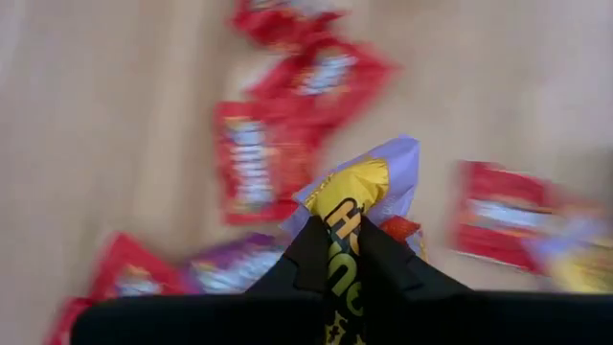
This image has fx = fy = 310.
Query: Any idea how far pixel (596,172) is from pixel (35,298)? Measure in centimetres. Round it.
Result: I'd say 40 centimetres.
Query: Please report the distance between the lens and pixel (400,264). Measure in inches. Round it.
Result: The camera is 3 inches from pixel (400,264).
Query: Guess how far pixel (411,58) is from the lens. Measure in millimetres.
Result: Pixel (411,58) sits about 238 millimetres away.
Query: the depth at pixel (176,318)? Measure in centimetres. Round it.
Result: About 4 centimetres from the camera.
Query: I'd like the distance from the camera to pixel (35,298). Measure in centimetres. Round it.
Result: 18 centimetres.
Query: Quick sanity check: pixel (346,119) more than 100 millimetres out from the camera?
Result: Yes.
